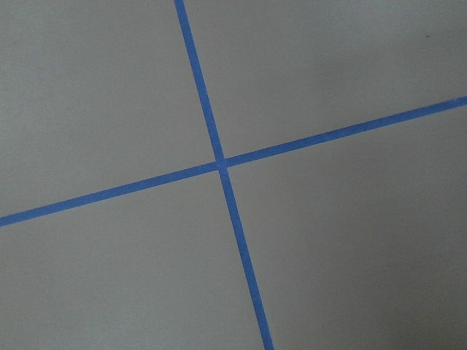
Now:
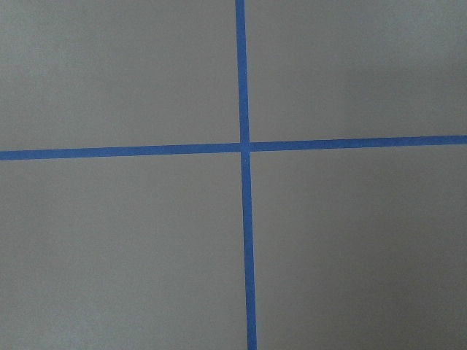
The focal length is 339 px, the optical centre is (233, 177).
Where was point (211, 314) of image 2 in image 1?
[224, 332]
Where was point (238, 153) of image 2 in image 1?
[216, 171]
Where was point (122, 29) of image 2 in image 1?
[79, 78]
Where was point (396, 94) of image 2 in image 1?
[354, 81]
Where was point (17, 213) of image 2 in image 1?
[18, 276]
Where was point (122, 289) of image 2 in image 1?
[134, 326]
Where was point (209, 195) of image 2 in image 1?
[197, 218]
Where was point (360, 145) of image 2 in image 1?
[330, 138]
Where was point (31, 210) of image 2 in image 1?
[30, 270]
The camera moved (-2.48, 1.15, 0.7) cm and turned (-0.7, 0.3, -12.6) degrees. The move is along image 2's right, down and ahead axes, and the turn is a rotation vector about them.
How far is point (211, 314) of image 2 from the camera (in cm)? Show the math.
Same point in image 1: (224, 332)
Lens distortion: small
Without the rotation = (224, 332) rotated by (0.7, -0.3, 12.6) degrees = (189, 321)
Disparity in x = 189 - 211 = -22 px
Pixels from centre = 189 - 233 = -44 px
Depth = (focal length * move right - pixels from centre * move ahead) / disparity = (339 * (-2.48) - (-44) * 0.7) / (-22) = (-840.72 - (-30.8)) / (-22) = -809.92 / (-22) = 36.8 cm
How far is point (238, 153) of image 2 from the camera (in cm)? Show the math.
Same point in image 1: (216, 171)
Lens distortion: small
Without the rotation = (216, 171) rotated by (0.7, -0.3, 12.6) degrees = (216, 163)
Disparity in x = 216 - 238 = -22 px
Pixels from centre = 216 - 233 = -17 px
Depth = (focal length * move right - pixels from centre * move ahead) / disparity = (339 * (-2.48) - (-17) * 0.7) / (-22) = (-840.72 - (-11.9)) / (-22) = -828.82 / (-22) = 37.7 cm
